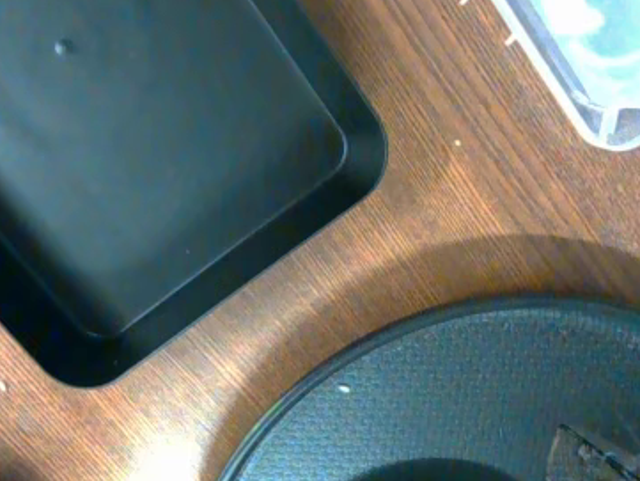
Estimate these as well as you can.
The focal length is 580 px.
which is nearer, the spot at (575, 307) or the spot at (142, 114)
the spot at (142, 114)

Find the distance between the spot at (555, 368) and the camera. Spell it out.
three hundred thirty-six millimetres

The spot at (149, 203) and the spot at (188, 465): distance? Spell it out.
one hundred fifty millimetres

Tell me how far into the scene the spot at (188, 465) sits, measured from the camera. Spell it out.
three hundred seventeen millimetres

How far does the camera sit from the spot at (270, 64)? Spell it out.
two hundred eighty-three millimetres

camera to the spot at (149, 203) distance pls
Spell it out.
two hundred eighty-six millimetres

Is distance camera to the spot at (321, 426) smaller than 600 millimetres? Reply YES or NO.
YES

